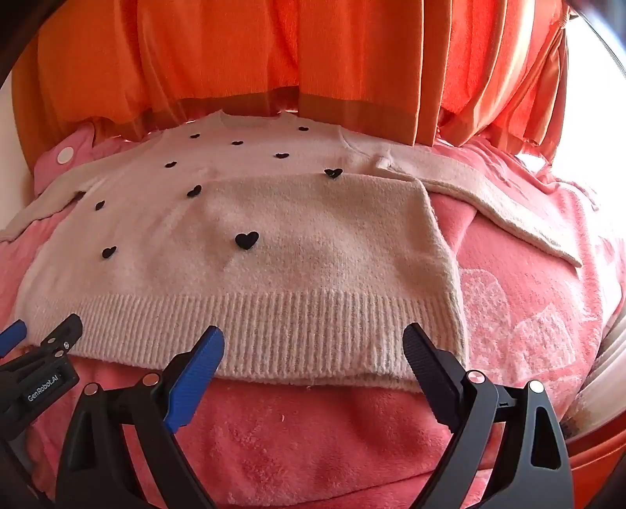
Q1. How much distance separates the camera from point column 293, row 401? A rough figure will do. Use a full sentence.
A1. Relative to the camera, point column 293, row 401 sits at a depth of 136 millimeters.

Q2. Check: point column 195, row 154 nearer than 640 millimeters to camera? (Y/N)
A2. Y

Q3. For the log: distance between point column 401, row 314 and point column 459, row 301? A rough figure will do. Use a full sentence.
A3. The 3D distance between point column 401, row 314 and point column 459, row 301 comes to 51 millimeters.

